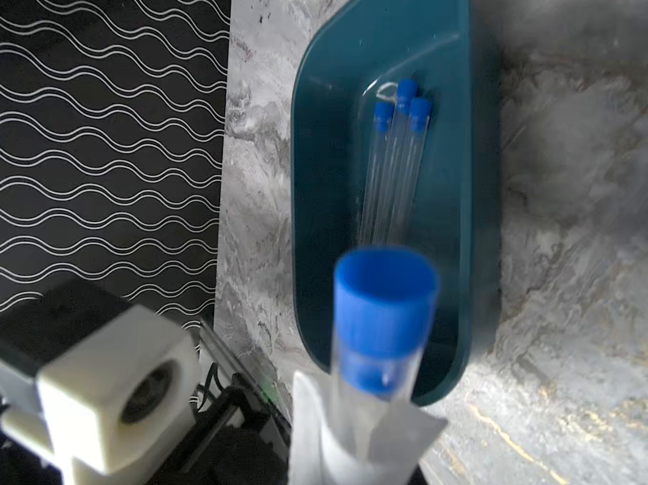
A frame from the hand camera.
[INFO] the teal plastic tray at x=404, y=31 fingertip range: 244 mm
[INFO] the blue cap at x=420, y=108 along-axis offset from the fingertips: 198 mm
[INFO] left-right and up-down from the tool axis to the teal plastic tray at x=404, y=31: 29 mm to the right, 125 mm up
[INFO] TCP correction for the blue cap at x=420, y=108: 42 mm to the right, 79 mm up
